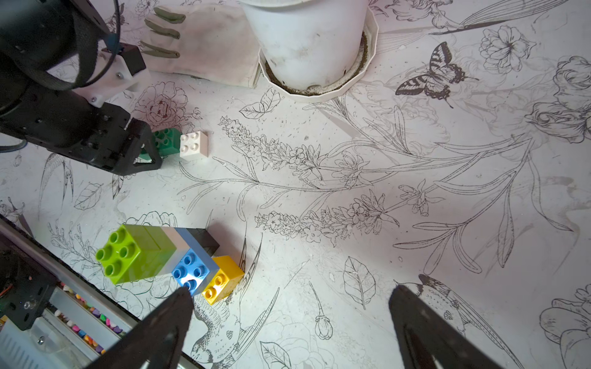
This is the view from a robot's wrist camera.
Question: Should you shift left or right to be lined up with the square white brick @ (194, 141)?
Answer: left

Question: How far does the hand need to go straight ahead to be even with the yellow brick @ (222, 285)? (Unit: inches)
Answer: 3.4

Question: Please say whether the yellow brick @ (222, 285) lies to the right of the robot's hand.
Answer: No

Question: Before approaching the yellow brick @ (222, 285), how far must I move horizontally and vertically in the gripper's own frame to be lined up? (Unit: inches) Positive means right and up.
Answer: -2.9, -4.0

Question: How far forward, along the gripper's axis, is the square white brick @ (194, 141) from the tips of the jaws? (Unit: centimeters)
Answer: 22.3

